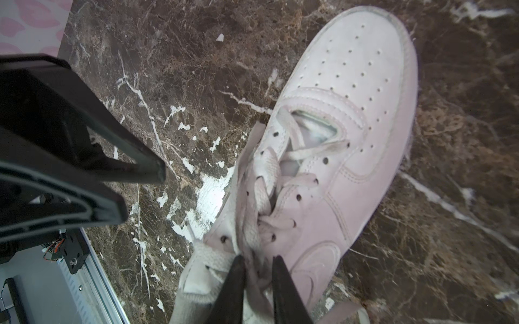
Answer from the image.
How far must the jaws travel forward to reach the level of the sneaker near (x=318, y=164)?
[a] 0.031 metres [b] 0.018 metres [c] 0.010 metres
[a] 0.031 metres
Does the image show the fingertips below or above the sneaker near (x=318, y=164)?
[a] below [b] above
[a] below
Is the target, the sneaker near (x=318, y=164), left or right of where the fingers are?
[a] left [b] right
[b] right
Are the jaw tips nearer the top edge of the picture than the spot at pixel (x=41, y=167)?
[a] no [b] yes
[a] no
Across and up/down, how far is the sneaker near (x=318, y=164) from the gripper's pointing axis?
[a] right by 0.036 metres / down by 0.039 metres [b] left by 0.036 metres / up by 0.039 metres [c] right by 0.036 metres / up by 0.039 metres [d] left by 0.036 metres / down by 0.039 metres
[c] right by 0.036 metres / up by 0.039 metres
